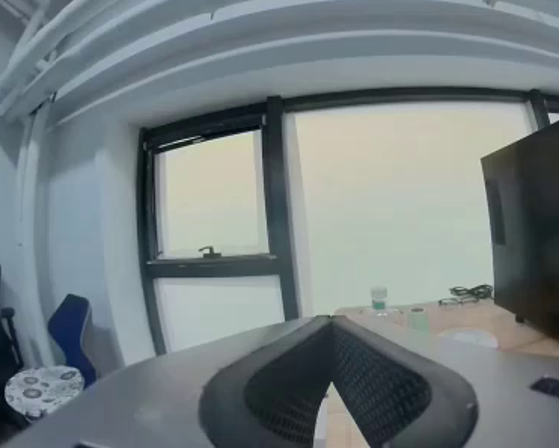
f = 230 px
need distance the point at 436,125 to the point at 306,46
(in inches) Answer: Around 31.4 in.
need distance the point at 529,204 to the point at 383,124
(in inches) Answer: Around 34.9 in.
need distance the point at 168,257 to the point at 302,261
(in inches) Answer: Around 32.5 in.
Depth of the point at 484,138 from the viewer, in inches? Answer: 35.3 in or so.
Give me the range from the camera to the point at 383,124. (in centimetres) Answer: 105.8 cm, roughly.
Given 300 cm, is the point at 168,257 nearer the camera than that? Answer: Yes
